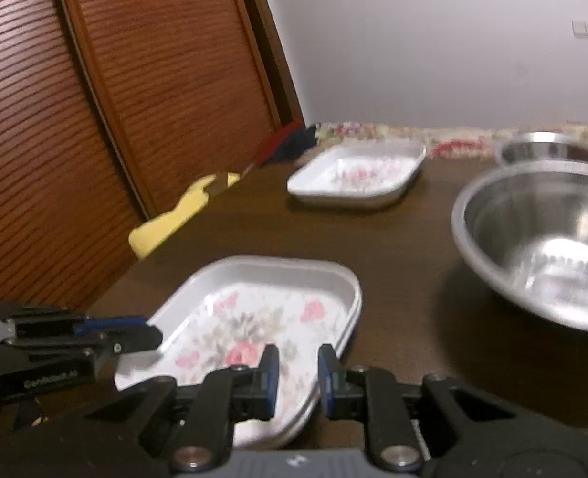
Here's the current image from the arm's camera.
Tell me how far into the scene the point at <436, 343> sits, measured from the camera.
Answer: about 20.5 cm
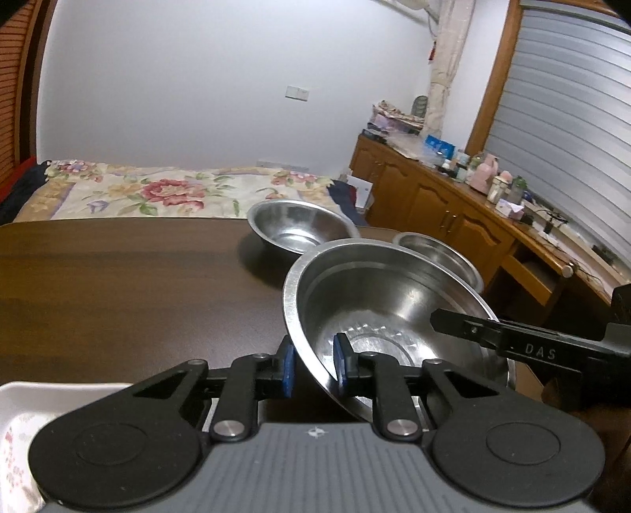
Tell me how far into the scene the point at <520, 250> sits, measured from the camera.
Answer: about 108.1 cm
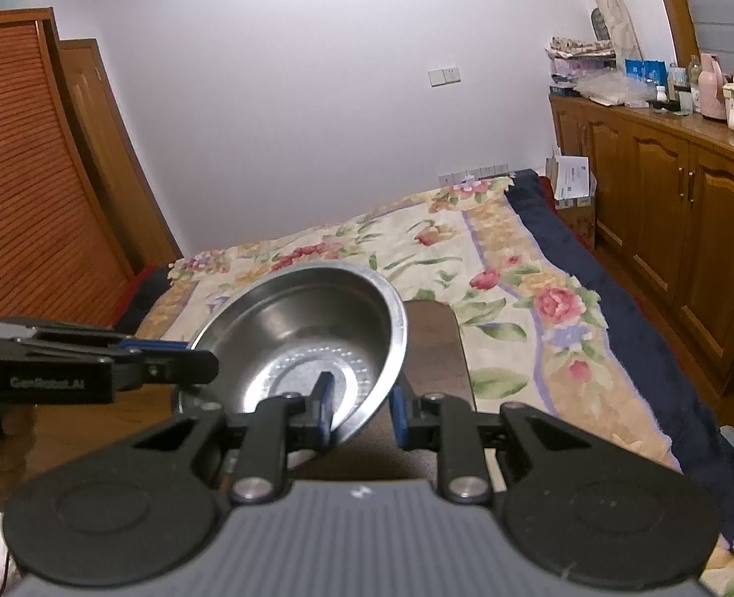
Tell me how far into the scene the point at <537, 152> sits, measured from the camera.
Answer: about 183.7 cm
